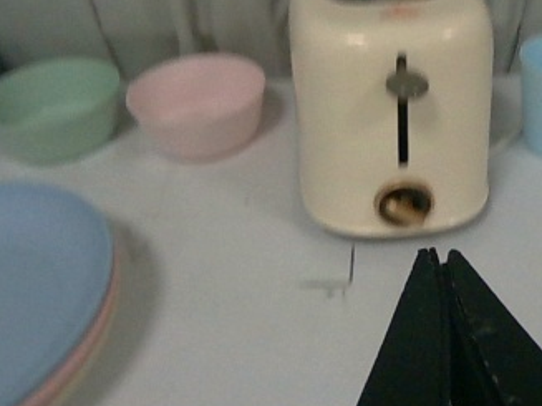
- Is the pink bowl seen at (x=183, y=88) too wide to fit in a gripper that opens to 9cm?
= yes
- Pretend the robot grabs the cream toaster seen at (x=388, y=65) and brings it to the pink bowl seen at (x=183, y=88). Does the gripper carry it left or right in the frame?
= left
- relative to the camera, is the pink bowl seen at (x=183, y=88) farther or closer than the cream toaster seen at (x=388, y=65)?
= farther
